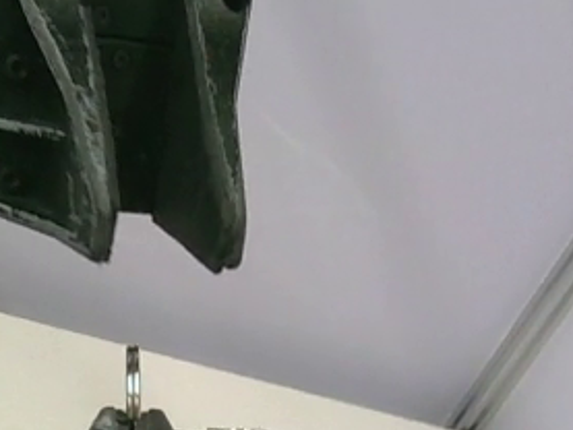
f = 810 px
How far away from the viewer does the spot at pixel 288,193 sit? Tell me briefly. Roughly 85.4 centimeters.
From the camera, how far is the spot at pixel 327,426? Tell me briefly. It's 84.2 centimeters away.
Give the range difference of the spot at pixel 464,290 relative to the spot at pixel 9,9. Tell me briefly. About 74.8 centimeters further away.
